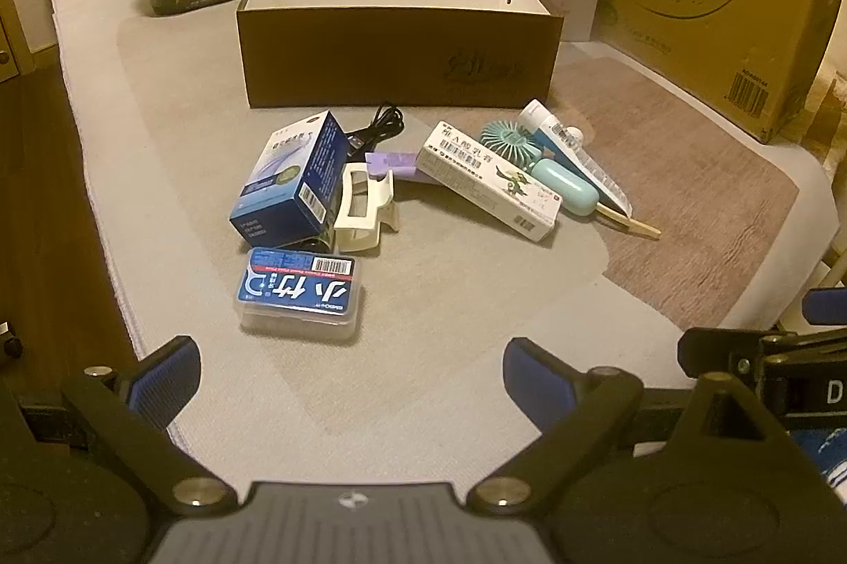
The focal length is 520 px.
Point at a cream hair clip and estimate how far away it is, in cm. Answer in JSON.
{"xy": [362, 208], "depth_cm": 43.2}
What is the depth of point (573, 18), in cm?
67.4
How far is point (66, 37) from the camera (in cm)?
75.4
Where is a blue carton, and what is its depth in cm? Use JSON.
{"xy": [289, 176], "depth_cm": 39.1}
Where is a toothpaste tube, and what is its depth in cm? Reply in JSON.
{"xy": [573, 159], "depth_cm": 43.5}
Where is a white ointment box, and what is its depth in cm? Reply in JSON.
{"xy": [489, 179], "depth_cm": 41.0}
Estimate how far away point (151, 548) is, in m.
0.05
